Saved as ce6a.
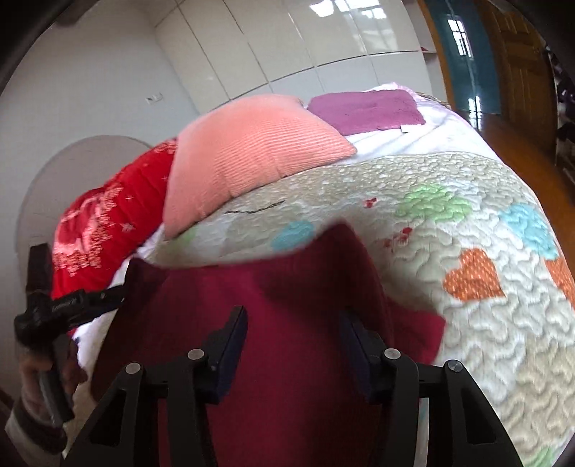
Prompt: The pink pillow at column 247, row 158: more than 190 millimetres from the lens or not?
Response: yep

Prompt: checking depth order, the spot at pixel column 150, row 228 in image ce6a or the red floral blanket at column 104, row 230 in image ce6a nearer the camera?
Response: the red floral blanket at column 104, row 230 in image ce6a

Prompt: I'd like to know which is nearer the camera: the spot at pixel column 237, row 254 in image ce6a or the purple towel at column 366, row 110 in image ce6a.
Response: the spot at pixel column 237, row 254 in image ce6a

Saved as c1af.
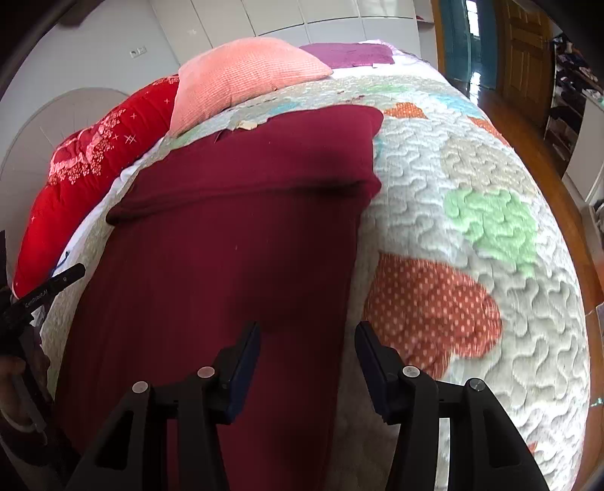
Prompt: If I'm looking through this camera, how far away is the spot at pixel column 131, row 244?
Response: around 233 millimetres

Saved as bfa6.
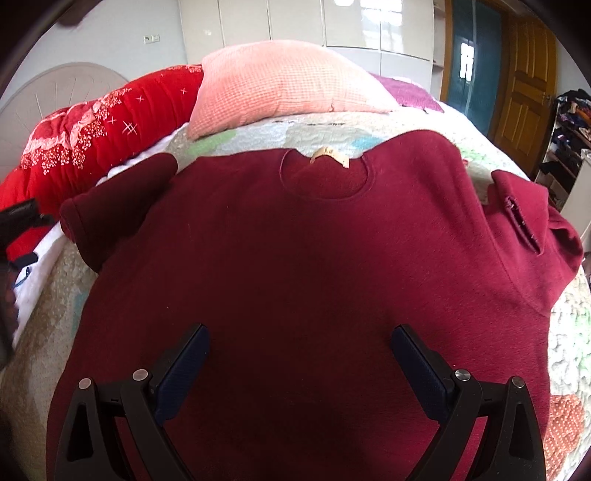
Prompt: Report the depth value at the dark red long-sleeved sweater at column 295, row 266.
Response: around 143 millimetres

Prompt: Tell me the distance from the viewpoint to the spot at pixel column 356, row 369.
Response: around 100 millimetres

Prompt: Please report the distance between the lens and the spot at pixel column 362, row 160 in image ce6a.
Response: around 351 millimetres

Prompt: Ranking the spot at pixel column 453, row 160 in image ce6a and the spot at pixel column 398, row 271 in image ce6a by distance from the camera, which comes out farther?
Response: the spot at pixel column 453, row 160 in image ce6a

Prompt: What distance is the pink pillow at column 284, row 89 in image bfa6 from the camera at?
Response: around 316 millimetres

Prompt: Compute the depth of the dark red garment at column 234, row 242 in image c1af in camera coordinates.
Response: around 183 millimetres

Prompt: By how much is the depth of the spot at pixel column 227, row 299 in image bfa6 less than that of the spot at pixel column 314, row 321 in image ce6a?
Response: 48 millimetres

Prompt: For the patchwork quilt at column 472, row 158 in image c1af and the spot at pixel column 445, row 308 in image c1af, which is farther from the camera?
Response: the patchwork quilt at column 472, row 158 in image c1af

